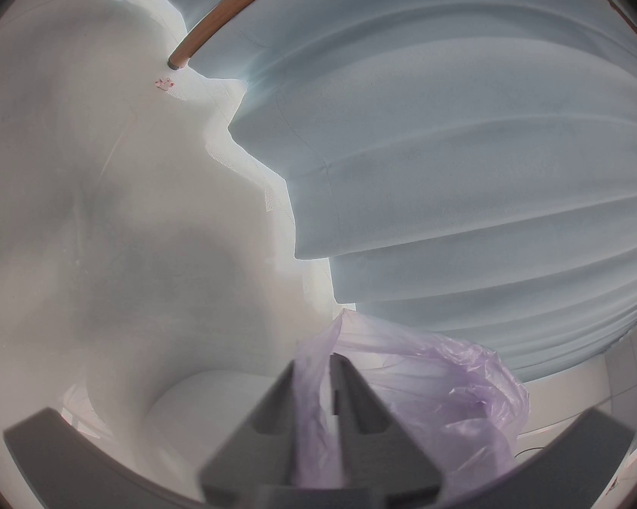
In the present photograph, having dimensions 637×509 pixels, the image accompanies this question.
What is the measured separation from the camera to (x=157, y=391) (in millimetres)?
129

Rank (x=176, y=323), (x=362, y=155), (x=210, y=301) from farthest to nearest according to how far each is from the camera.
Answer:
(x=362, y=155)
(x=210, y=301)
(x=176, y=323)

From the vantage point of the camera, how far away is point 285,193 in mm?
363

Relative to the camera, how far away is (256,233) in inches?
12.41

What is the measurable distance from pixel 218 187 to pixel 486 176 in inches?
14.26

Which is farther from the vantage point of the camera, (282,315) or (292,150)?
(282,315)

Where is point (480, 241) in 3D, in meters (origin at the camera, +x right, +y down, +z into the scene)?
(0.305, -0.025, 0.308)

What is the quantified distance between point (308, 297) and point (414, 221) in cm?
28.5

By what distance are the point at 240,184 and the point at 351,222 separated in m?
0.18

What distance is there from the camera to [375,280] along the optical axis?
0.39 m

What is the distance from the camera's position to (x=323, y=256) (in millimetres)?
334

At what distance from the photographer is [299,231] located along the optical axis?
338 mm

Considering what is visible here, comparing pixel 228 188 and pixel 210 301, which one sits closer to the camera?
pixel 210 301

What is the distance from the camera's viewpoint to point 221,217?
0.25 meters

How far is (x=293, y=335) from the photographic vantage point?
1.218 ft

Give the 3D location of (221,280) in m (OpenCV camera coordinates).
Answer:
(-0.125, 0.034, 0.238)

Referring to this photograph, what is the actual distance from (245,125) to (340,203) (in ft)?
0.58

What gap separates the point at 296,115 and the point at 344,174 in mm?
107

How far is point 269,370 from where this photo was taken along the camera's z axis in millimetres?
286

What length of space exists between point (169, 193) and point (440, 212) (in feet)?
1.08

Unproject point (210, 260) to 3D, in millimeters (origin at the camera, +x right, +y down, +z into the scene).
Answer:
(-134, 7, 225)

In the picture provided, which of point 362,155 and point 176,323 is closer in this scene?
point 176,323

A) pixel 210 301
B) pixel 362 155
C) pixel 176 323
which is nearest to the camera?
pixel 176 323
